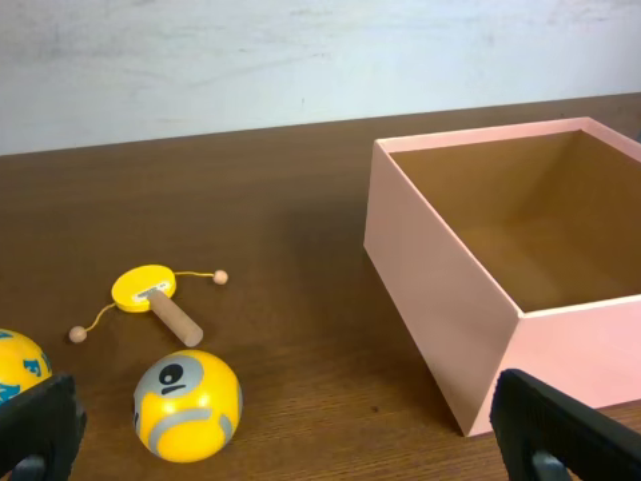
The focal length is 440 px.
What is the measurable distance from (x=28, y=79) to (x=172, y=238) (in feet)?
0.991

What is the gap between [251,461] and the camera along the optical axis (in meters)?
0.238

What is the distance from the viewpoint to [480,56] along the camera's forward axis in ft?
2.084

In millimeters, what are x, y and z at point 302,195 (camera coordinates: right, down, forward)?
(-20, -48, 465)

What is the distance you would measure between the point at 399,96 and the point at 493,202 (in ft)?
0.980

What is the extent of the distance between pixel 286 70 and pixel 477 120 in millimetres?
282

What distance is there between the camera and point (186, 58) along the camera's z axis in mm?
531

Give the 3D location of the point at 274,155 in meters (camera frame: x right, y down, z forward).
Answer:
(-0.058, -0.106, 0.540)

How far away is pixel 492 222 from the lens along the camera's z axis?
41.4cm

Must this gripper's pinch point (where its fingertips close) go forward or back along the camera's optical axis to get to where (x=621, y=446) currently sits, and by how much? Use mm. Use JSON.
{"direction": "back", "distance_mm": 31}

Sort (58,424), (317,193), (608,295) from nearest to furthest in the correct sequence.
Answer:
(58,424)
(608,295)
(317,193)

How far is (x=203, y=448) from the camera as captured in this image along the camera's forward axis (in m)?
0.214

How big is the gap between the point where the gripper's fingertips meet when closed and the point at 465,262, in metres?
0.159

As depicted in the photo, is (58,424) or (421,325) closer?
(58,424)

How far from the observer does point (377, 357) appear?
0.980ft

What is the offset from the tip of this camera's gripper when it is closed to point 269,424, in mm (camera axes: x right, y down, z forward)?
(-24, 76, 161)

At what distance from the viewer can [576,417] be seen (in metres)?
0.073

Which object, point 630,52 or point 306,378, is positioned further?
point 630,52

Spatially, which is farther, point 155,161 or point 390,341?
point 155,161

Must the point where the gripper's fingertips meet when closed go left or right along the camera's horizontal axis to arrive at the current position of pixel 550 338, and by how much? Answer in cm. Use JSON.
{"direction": "right", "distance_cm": 11.4}

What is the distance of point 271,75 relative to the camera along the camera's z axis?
1.876 ft

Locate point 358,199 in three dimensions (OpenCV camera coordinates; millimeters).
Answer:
(39, -43, 461)

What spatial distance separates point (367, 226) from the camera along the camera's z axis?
0.376 metres

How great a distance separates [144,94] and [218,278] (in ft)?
1.069

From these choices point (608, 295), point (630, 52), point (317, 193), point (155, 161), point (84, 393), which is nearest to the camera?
point (84, 393)

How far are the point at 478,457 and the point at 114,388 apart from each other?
22.4cm

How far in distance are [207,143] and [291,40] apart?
171mm
